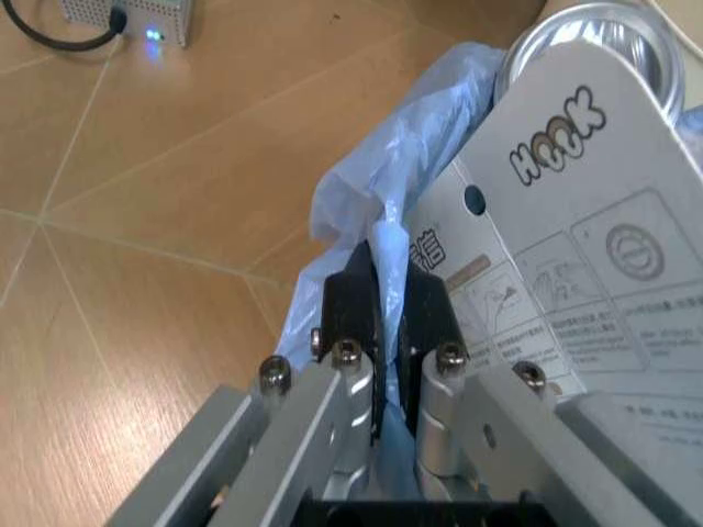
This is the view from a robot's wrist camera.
Prompt: Along the camera's viewing axis, how much farther is the point at (394, 35) than the point at (141, 214)?
Response: About 19.6 centimeters.

Prompt: Is the point at (290, 96) more distant from the camera than 100 centimeters? Answer yes or no.
Response: No.

Prompt: Guess how far the point at (470, 57) is from the lens.
Response: About 14.5 centimeters.

Prompt: Which would the camera see as farther away: the point at (158, 57) or the point at (539, 238)?
Response: The point at (158, 57).

Prompt: What's the camera's distance to the point at (42, 339)?
Response: About 31.7 centimeters.

